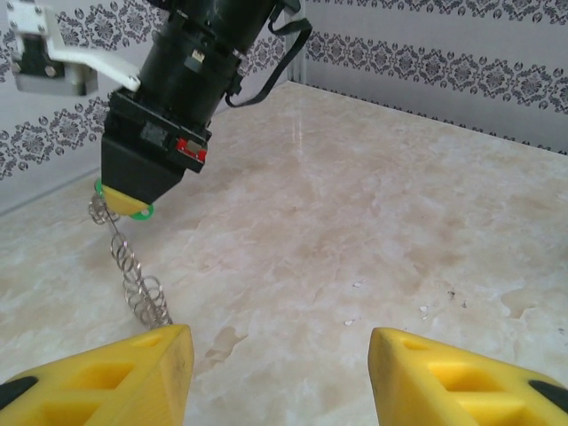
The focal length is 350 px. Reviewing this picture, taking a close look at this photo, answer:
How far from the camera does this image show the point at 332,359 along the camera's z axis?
0.332m

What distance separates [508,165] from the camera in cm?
55.3

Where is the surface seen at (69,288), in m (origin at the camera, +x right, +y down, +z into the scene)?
(-0.252, 0.088, 0.419)

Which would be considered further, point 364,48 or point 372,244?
point 364,48

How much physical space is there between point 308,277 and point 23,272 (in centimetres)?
36.5

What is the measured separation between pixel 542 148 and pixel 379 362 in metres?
0.744

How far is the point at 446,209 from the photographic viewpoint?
48.4cm

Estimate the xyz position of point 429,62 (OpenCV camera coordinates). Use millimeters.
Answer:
(308, -313, 706)

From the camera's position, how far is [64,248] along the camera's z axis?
475mm

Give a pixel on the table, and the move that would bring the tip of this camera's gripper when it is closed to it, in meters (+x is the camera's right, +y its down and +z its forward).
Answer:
[399, 204], offset (0.173, -0.051, 0.404)

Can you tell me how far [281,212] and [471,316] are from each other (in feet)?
0.872

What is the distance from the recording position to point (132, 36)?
2.010ft

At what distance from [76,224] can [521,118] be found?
78.6 cm

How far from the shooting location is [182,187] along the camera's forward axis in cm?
56.5

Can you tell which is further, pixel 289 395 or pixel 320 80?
pixel 320 80

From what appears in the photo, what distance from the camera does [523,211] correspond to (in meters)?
0.470

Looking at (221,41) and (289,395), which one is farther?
(289,395)

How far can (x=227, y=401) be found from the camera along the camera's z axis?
310 mm
